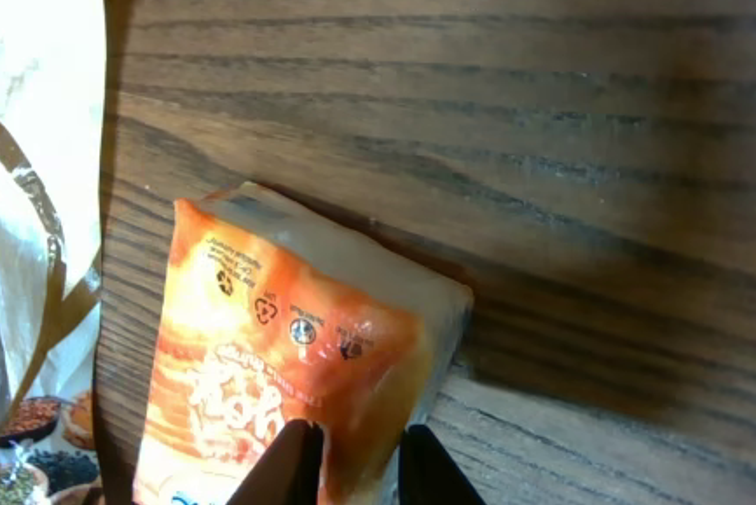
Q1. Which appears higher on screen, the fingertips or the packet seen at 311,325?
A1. the packet seen at 311,325

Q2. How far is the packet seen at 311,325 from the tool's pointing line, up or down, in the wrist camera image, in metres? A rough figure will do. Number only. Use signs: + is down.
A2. -0.02

